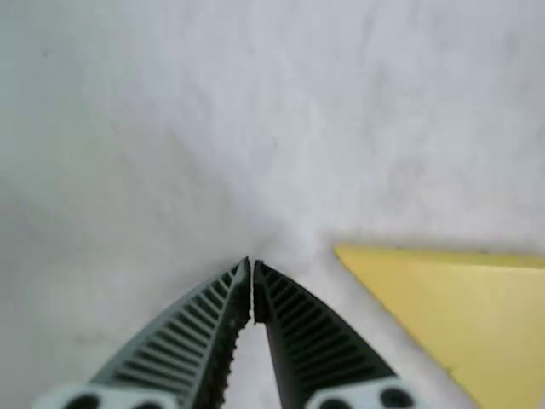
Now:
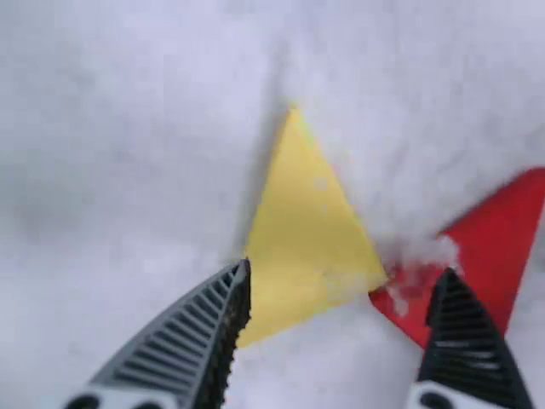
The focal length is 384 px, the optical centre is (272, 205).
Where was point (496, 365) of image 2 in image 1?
on the gripper
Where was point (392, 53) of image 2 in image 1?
out of view
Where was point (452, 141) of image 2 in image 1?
out of view
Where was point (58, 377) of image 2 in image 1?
out of view
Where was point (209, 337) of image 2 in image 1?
on the gripper
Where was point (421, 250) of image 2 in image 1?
out of view
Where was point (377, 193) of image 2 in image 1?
out of view
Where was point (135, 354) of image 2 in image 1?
on the gripper
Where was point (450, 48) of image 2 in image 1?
out of view
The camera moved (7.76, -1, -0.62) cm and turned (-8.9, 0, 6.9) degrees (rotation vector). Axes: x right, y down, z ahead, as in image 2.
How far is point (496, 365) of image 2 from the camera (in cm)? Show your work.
Same point in image 1: it moves with the camera, so can't triangulate
Estimated depth ≈ 8.4 cm
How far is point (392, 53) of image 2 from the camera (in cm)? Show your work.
Same point in image 1: out of view, so can't triangulate
Estimated depth ≈ 10.6 cm
